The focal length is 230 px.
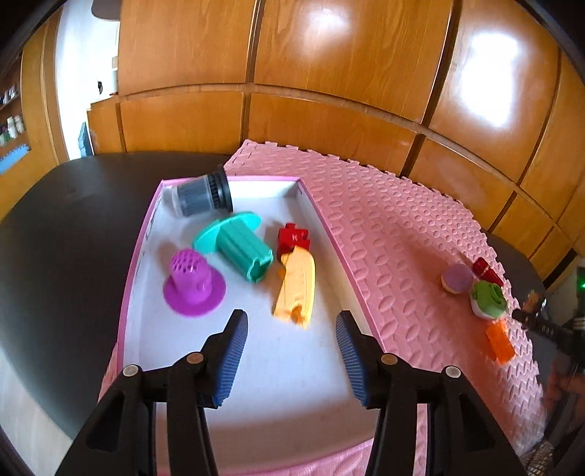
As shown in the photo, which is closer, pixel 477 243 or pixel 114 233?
pixel 114 233

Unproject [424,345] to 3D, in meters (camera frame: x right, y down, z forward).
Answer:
(0.136, 0.092, 0.188)

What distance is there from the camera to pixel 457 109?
1.014 ft

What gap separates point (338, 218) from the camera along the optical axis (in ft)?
0.979

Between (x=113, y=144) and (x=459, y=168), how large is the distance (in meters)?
0.951

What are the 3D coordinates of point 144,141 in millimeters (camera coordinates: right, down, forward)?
(-393, -303, 452)

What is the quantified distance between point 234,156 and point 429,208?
393 millimetres

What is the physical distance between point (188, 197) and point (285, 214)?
0.388 feet

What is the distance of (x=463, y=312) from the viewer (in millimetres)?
225

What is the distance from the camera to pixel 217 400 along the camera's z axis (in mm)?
62

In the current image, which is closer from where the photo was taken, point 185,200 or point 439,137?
point 185,200

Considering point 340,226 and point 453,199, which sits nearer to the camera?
point 340,226

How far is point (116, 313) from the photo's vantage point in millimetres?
174

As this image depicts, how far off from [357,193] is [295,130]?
202 millimetres

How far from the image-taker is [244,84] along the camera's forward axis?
1.168 ft

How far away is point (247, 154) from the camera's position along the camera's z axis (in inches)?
15.21

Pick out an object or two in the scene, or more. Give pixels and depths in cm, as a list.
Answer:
- yellow banana-shaped toy (298, 289): 17.7 cm
- red block (292, 236): 22.9 cm
- purple strainer toy (193, 283): 15.8 cm
- teal toy (240, 243): 18.7 cm
- grey-black cylinder (203, 192): 21.7 cm

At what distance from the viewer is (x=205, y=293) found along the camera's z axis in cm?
17.1
